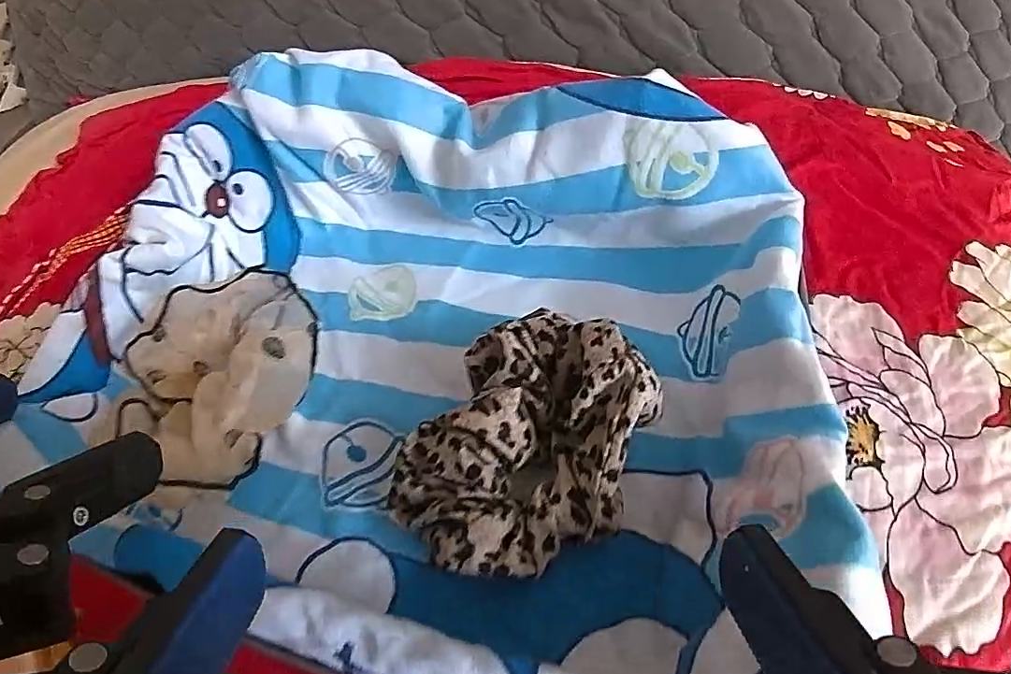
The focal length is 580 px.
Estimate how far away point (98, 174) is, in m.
0.345
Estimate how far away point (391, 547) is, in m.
0.184
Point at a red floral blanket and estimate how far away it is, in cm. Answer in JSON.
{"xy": [934, 250], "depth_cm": 23.8}
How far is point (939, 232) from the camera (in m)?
0.243
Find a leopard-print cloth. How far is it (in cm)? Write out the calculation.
Pixel: (560, 388)
Opposite edges: (444, 414), (618, 479)
Span in the image = √((618 − 444)² + (479 − 414)²) = 186 px
Physical span ≈ 5.7 cm
Depth = focal length × physical span / span in the image = 580 × 5.7 / 186 = 17.8 cm
